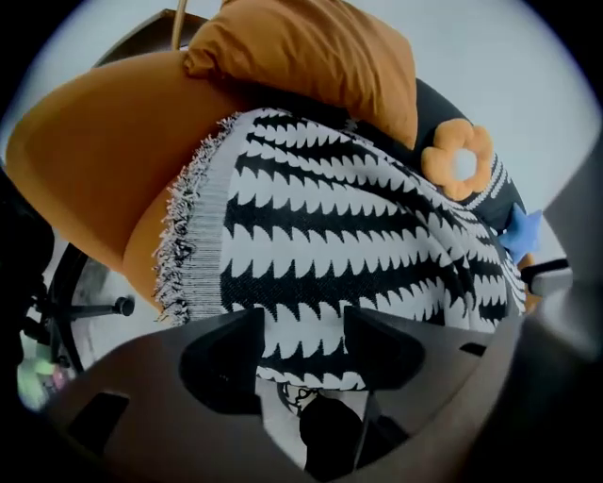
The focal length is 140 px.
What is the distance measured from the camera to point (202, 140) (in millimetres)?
151

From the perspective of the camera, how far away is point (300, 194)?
149 millimetres

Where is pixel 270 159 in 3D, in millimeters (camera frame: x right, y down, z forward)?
(-41, -98, 161)

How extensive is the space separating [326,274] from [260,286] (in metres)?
0.06

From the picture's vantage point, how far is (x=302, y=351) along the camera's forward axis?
10.0cm

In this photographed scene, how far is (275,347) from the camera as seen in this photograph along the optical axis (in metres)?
0.10

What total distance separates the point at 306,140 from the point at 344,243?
0.558 feet

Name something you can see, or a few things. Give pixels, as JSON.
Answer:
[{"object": "orange sofa", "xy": [85, 160]}, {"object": "orange cushion", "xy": [311, 57]}]

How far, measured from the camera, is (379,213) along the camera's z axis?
0.16 meters

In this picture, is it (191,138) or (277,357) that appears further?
(191,138)

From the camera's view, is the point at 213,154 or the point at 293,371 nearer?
the point at 293,371

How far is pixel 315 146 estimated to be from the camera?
0.19 metres

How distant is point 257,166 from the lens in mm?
151

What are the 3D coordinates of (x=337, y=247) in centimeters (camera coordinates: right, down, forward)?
(3.2, 0.8, 13.5)

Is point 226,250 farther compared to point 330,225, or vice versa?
point 330,225

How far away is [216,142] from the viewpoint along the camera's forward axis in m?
0.15

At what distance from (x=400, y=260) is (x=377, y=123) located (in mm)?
300

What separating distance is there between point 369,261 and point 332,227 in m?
0.05
